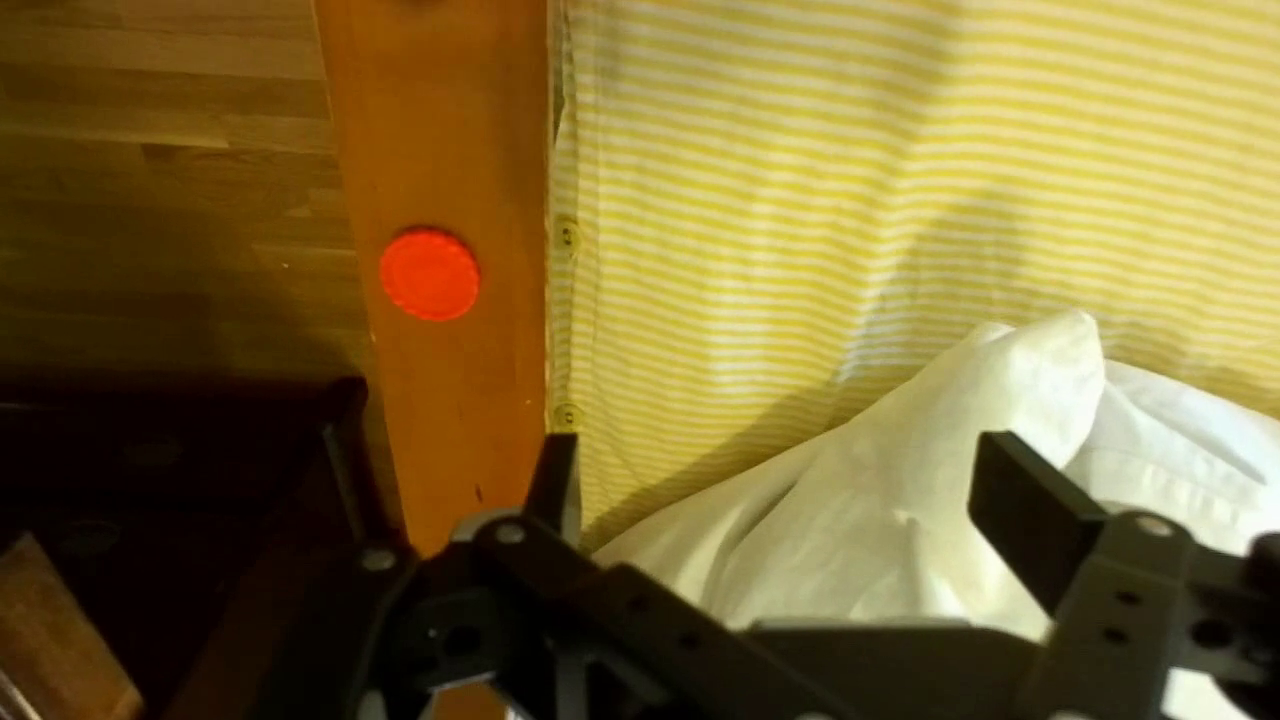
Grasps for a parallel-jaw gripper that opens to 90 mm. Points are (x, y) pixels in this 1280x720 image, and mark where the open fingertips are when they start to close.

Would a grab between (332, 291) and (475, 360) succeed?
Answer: No

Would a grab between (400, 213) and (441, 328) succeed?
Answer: Yes

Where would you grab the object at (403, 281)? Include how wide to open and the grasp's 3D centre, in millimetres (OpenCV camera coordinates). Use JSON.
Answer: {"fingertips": [[354, 235], [506, 307]], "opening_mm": 54, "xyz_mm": [-72, -32, 248]}

